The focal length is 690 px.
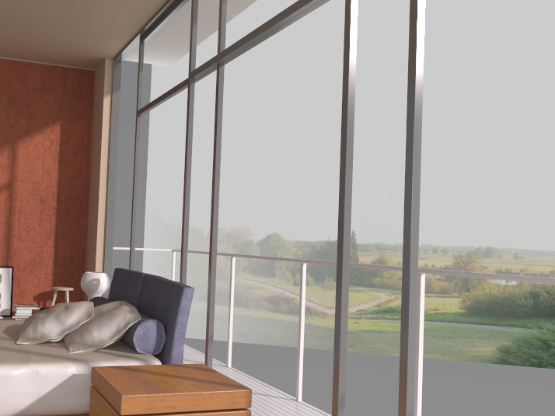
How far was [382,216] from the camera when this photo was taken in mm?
23519

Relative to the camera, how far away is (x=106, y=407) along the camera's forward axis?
9.46ft

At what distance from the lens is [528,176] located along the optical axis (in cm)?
2252

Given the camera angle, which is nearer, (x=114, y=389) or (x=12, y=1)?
(x=114, y=389)

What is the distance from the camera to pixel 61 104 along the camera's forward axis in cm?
781

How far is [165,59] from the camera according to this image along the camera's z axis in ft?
24.6

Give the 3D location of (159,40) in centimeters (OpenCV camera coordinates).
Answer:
(-117, -166, 681)

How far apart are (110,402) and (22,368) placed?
2.07 feet

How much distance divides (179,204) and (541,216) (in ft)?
40.3

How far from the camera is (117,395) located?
2720 mm

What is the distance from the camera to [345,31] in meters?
3.09

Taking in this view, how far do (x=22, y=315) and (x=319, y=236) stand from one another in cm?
1741

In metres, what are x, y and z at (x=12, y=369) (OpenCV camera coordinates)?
(-1.25, 0.76, 3.16)

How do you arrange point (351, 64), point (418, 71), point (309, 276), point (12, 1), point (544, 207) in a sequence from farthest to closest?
point (309, 276) → point (544, 207) → point (12, 1) → point (351, 64) → point (418, 71)

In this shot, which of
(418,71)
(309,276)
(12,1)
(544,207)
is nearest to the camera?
(418,71)

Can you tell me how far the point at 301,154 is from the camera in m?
24.3

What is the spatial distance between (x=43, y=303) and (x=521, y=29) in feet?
64.6

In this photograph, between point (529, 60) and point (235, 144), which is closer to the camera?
point (529, 60)

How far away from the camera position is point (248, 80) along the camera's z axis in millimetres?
24931

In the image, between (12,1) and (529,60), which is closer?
(12,1)

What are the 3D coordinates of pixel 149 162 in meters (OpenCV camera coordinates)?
(-4.80, -1.72, 25.65)

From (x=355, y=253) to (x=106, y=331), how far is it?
2027 cm

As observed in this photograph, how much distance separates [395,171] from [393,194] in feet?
2.49
